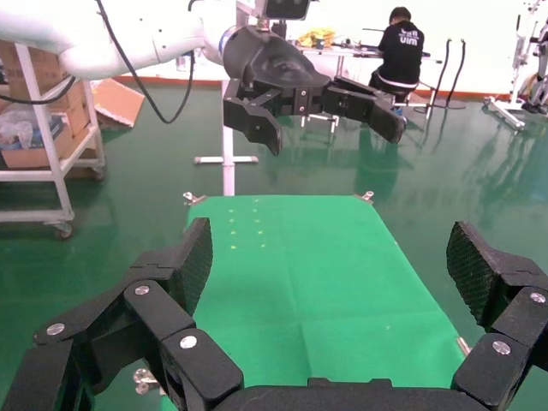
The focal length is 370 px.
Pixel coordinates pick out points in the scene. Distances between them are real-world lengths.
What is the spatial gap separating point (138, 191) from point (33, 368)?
2.521 metres

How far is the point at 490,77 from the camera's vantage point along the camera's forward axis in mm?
4445

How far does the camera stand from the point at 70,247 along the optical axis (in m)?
1.954

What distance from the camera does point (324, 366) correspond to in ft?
2.315

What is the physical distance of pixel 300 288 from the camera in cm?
89.5

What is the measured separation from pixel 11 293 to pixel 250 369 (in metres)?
1.443

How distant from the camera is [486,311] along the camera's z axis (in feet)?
0.377

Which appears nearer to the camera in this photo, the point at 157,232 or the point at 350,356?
the point at 350,356

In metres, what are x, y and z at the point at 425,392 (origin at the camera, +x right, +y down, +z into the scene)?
(0.029, 0.035, 0.067)

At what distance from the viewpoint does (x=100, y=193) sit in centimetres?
243.7

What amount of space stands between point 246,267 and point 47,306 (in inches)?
43.18

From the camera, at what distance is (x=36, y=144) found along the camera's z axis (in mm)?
1776

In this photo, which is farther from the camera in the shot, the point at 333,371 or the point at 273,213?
the point at 273,213

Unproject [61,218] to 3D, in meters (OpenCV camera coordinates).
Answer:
(-1.063, 0.068, 1.974)

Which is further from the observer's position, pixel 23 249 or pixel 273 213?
pixel 23 249

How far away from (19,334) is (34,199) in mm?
920

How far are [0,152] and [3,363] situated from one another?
1.058m

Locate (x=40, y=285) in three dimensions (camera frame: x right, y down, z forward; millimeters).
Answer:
(-1014, 351, 1718)

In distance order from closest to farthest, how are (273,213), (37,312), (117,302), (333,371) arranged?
(117,302)
(333,371)
(273,213)
(37,312)

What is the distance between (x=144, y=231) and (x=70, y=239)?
355 millimetres

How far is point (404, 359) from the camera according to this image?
705 millimetres

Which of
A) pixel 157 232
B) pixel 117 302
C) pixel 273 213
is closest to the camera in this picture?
pixel 117 302

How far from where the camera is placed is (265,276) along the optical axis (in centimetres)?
93.5
